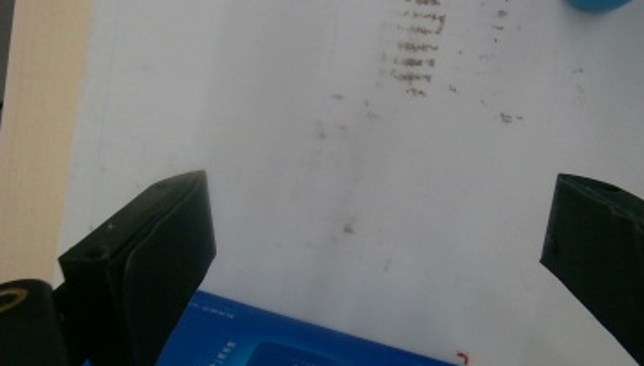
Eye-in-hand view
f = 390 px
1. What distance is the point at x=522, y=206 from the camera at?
279 mm
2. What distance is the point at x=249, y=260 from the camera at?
320 mm
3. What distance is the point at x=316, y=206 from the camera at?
305 mm
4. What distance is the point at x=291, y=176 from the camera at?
306 mm
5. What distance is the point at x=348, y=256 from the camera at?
305 mm
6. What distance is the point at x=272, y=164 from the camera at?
308 mm
